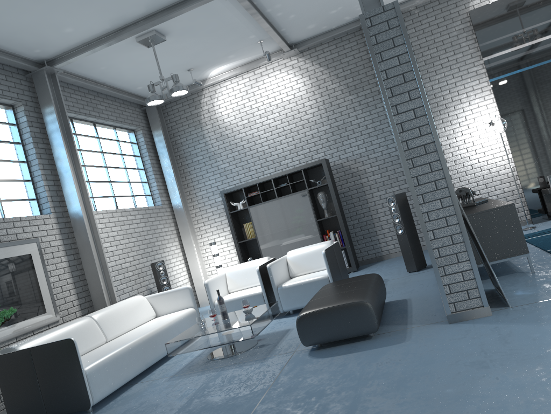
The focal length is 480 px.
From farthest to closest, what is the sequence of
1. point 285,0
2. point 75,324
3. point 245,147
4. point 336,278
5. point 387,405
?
point 245,147
point 285,0
point 336,278
point 75,324
point 387,405

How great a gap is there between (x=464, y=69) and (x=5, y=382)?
24.6 feet

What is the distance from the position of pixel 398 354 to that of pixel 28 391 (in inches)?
123

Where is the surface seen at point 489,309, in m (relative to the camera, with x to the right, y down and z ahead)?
(1.61, 0.76, 3.58)

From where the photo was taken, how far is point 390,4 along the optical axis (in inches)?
145

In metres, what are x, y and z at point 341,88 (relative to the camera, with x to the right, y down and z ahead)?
(1.14, -2.06, 8.27)

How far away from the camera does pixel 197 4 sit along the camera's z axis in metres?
5.72

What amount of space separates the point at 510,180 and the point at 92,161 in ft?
21.7

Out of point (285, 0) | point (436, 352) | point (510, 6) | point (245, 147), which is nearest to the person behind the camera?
point (436, 352)

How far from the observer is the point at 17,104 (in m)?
6.14

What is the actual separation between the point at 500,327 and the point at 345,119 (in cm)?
553

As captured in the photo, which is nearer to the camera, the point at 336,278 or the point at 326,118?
the point at 336,278

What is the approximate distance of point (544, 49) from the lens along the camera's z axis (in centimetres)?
727

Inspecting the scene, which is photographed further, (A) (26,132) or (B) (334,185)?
(B) (334,185)

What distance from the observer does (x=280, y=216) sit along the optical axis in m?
8.06

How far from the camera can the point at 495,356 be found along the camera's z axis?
2.81 meters

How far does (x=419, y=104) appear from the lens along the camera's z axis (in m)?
3.66

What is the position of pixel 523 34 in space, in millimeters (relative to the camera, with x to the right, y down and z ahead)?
(3817, -2642, 7334)

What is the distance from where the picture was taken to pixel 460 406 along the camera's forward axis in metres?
2.32

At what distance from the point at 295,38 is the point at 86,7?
3.66m

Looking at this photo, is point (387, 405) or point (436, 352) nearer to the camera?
point (387, 405)

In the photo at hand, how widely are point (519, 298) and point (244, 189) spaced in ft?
17.1

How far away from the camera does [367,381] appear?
298 centimetres
